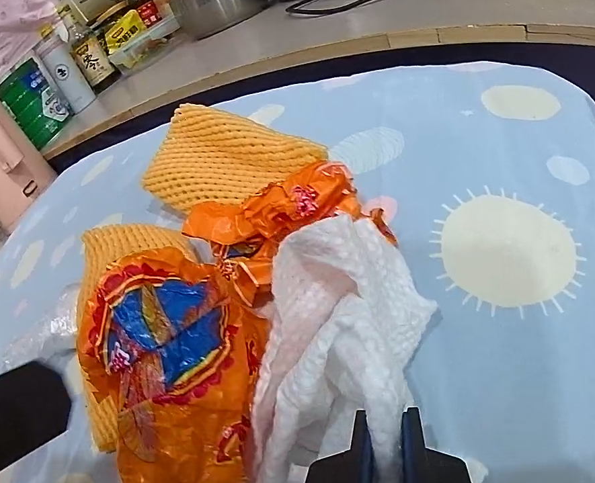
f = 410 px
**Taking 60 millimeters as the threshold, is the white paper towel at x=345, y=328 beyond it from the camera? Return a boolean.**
true

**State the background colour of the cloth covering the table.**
The cloth is light blue.

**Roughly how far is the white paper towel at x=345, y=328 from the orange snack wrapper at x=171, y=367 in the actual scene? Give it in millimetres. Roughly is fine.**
roughly 55 millimeters

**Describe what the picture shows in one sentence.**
A black gripper holds a crumpled white textured sheet above a light blue patterned cloth, beside crumpled orange wrappers and yellow-orange foam netting, with bottles and containers on a counter behind.

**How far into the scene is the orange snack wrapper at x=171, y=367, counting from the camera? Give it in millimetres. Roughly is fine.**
Maybe 118 millimeters.

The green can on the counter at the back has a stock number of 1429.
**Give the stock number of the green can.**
1429

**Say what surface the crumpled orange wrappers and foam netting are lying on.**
On the patterned tablecloth.

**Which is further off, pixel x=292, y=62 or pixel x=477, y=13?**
Pixel x=292, y=62 is the more distant one.

